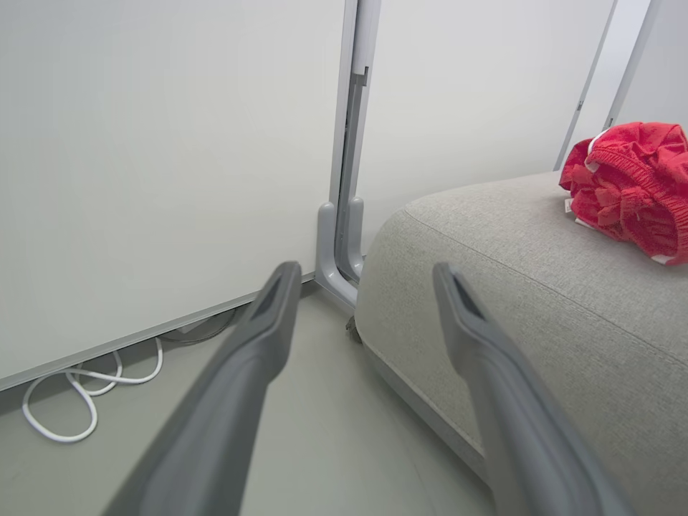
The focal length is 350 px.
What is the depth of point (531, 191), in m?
0.528
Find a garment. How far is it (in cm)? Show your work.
Position in the image: (657, 198)
Edges: (631, 241), (684, 135)
Size in the image = √((684 − 631)² + (241 − 135)²) = 119 px
Physical size ≈ 11.9 cm
Distance = focal length × physical size ÷ size in the image = 350 × 11.9 ÷ 119 = 35.0 cm
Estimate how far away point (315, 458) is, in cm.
49.2
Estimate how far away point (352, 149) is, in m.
0.699
